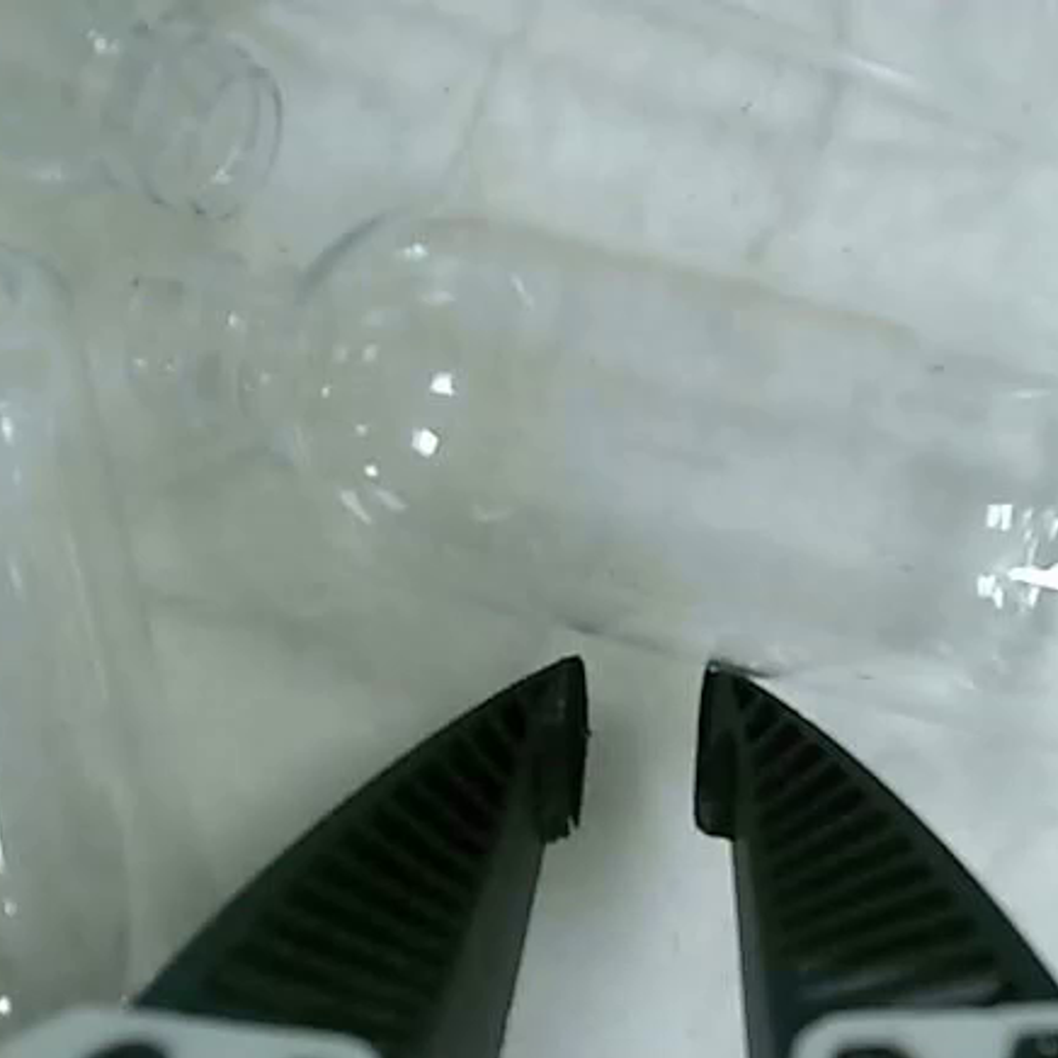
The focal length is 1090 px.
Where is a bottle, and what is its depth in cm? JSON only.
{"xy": [542, 425], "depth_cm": 15.6}
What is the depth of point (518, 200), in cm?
16.1
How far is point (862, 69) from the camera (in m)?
0.17
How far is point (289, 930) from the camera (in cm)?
9.1
